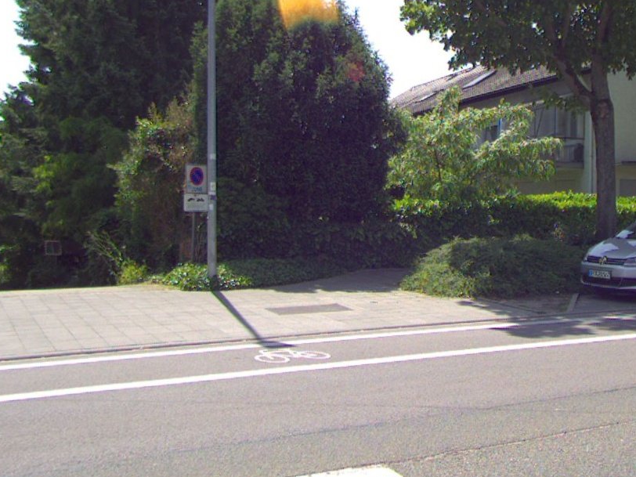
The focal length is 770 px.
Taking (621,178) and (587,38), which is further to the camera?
(621,178)

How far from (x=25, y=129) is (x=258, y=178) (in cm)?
1669

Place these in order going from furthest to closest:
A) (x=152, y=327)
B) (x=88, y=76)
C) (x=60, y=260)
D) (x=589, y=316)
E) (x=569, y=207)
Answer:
(x=60, y=260), (x=88, y=76), (x=569, y=207), (x=589, y=316), (x=152, y=327)

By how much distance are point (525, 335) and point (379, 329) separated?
6.34 feet

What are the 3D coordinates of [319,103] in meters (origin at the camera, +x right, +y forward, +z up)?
(0.04, 16.26, 2.75)

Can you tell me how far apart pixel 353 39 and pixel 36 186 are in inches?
668

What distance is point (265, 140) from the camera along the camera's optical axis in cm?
1646

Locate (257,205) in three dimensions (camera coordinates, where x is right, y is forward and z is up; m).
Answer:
(-1.28, 16.69, 0.69)

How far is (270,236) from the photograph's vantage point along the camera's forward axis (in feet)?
55.6

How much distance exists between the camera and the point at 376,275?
15824 millimetres

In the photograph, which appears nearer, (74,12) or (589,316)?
(589,316)

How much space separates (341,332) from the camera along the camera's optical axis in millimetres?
9677

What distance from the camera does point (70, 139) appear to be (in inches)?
1267

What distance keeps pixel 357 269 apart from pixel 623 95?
53.6 feet

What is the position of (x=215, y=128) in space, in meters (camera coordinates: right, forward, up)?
(-2.22, 16.94, 2.30)

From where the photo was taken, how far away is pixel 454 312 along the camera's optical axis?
11434 millimetres

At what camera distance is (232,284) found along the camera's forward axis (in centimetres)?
1399

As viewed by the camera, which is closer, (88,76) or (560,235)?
(560,235)

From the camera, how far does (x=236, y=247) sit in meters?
16.7

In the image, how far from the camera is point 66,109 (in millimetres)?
27529

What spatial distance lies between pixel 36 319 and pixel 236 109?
7.14m

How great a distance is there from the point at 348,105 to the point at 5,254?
30.2 meters

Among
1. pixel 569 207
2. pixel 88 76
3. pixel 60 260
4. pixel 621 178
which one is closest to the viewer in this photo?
pixel 569 207
